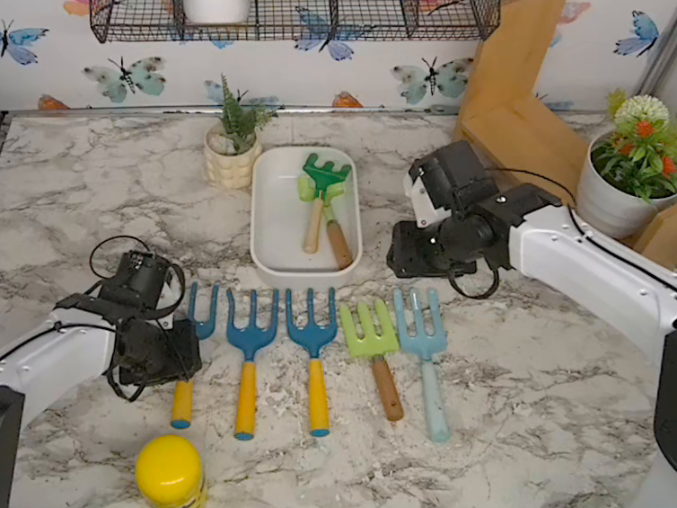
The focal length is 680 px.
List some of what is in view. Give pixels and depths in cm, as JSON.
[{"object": "small potted green plant", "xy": [232, 146], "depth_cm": 112.2}, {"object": "white pot red flowers", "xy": [646, 155], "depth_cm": 83.7}]
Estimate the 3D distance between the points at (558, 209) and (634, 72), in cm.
68.0
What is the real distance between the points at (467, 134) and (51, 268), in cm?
70.0
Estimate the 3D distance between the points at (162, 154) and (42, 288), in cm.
30.8
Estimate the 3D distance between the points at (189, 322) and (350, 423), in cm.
25.6
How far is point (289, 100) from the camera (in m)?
1.278
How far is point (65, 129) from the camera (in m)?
1.224
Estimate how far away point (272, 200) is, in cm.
110.4
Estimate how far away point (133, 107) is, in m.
1.264
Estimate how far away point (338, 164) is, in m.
1.086
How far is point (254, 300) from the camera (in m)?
0.991
